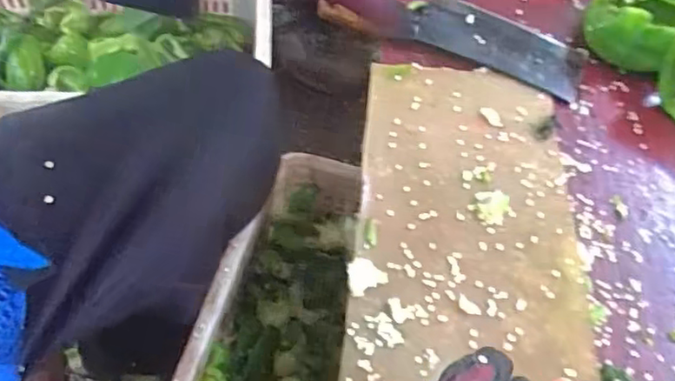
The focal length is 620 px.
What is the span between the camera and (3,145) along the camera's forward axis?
43.1 cm

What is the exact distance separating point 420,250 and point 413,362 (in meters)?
0.09

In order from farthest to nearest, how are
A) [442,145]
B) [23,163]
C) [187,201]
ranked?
[442,145], [187,201], [23,163]

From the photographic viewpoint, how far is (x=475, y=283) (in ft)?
1.60

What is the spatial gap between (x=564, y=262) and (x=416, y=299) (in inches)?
4.81

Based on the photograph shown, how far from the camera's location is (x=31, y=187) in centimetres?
42.8

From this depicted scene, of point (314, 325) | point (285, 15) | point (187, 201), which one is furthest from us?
point (285, 15)

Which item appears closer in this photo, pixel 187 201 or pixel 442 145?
pixel 187 201

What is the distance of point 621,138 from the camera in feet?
1.91

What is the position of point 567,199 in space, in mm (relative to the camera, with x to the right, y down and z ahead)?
(193, 7, 535)

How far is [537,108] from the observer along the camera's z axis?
58.0cm

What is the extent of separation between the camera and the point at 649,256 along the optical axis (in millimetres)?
517

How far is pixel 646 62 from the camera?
60.2 cm

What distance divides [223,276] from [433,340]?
19.8 centimetres

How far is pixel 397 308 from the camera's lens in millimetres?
470

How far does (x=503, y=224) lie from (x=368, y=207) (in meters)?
0.11

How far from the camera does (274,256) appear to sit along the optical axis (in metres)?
0.65

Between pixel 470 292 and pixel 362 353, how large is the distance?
0.10m

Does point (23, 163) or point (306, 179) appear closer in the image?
point (23, 163)

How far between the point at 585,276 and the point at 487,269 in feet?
0.24

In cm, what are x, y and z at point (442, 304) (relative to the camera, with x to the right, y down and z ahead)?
(7.9, 8.6, 47.6)

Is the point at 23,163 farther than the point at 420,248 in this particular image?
No

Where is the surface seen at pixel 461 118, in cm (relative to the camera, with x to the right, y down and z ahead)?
(11.2, -6.5, 57.0)
